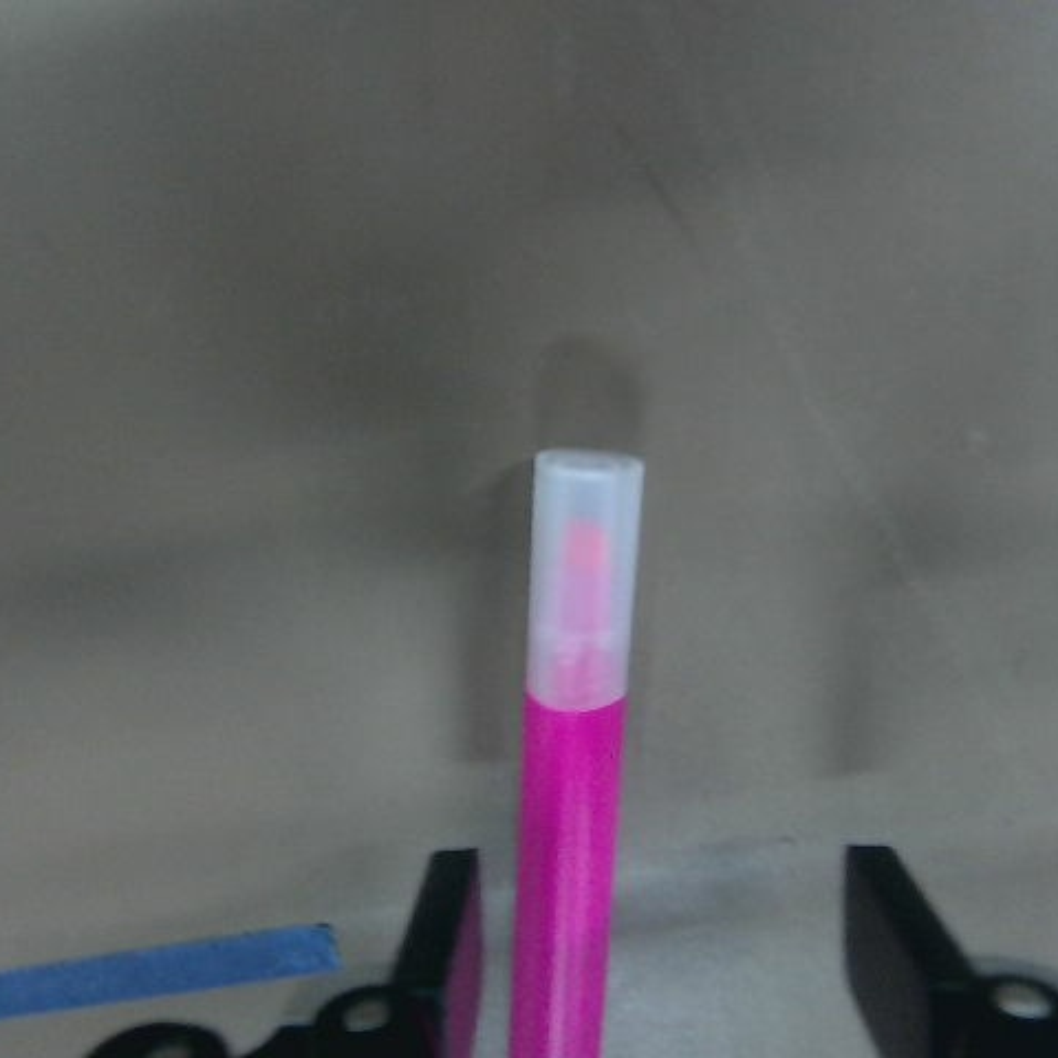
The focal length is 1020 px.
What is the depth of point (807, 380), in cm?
16.0
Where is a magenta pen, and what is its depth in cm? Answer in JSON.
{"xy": [587, 494], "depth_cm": 15.2}
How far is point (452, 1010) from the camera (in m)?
0.126
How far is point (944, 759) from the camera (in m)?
0.178
